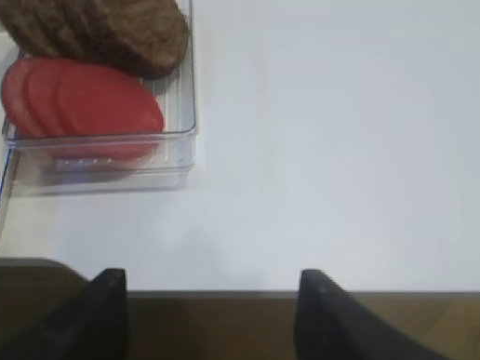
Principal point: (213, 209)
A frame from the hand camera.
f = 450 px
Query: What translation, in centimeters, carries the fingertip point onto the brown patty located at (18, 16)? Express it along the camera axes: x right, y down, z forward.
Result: (-14.2, -16.6, 21.1)
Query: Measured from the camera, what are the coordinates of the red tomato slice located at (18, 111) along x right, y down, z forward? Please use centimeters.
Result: (-13.5, -6.8, 31.5)
